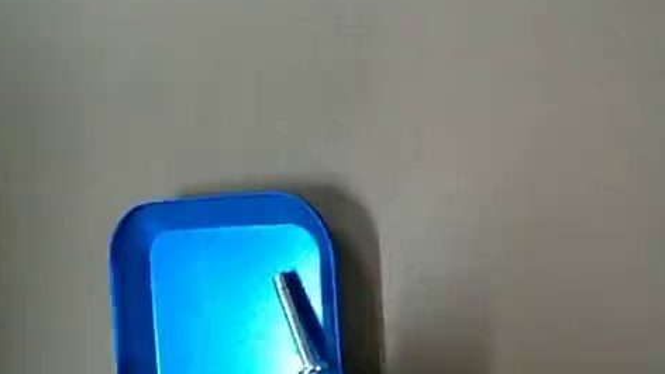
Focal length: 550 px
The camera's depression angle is 63 degrees.
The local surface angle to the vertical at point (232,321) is 89 degrees.
